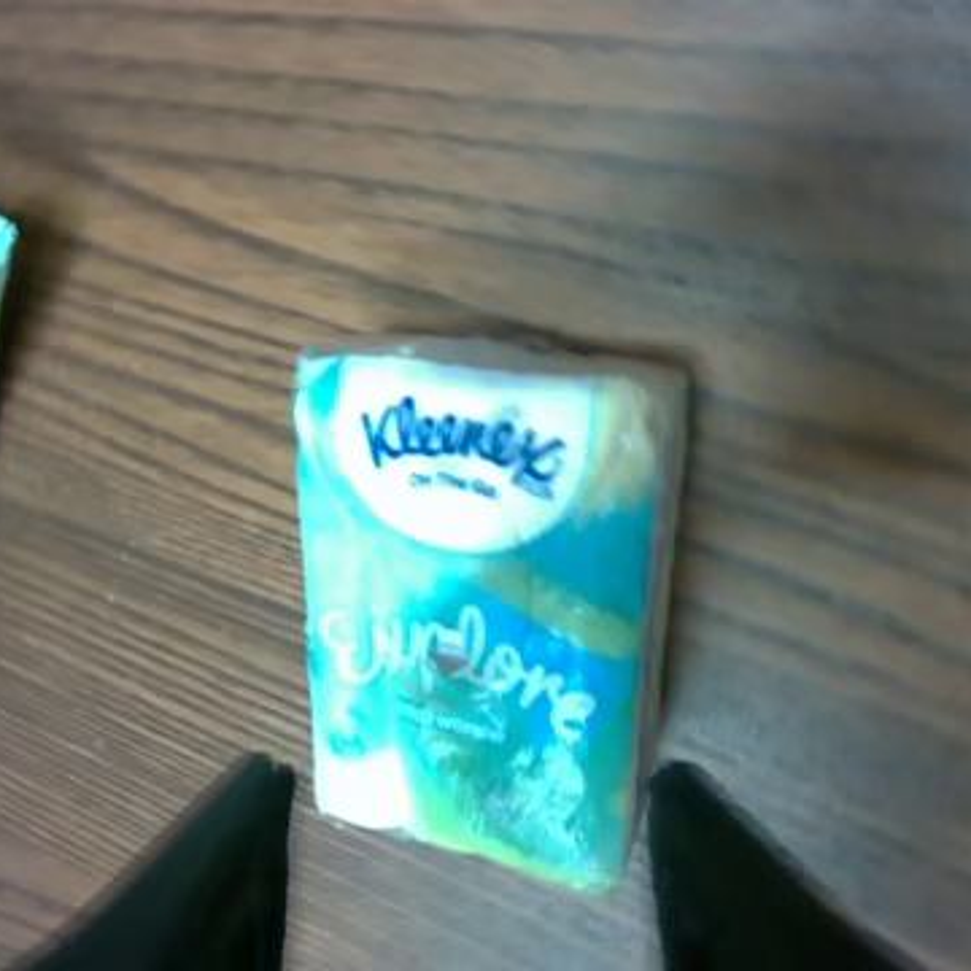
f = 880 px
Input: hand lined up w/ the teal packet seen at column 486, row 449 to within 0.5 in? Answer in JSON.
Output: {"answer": false}
